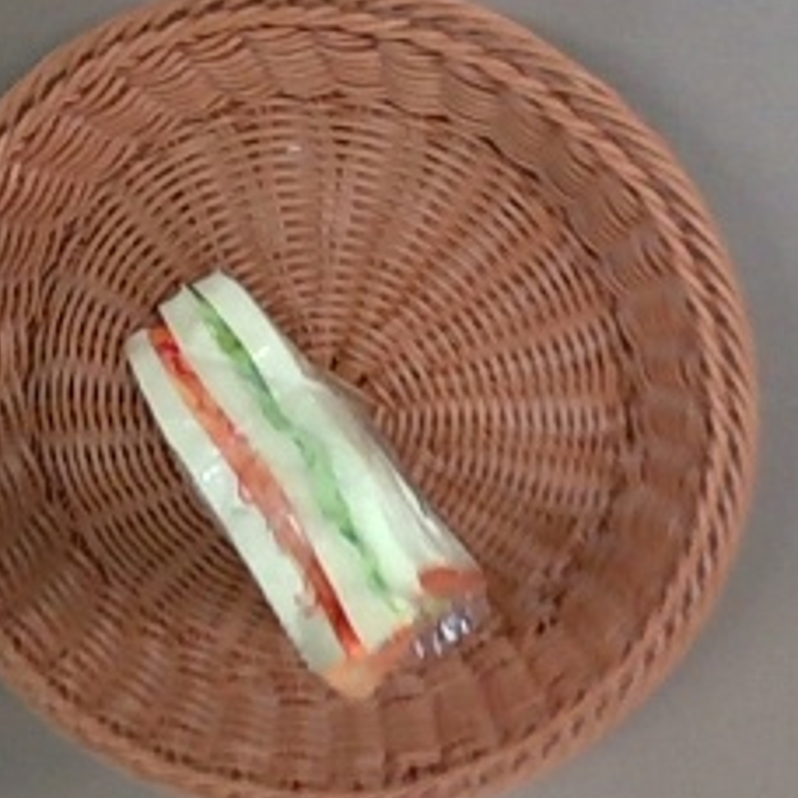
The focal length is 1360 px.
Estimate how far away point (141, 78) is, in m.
0.429
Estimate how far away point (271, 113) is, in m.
0.460
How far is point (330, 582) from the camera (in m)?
0.410
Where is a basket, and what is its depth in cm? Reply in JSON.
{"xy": [320, 390], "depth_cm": 44.3}
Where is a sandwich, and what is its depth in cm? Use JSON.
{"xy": [302, 495], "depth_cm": 41.9}
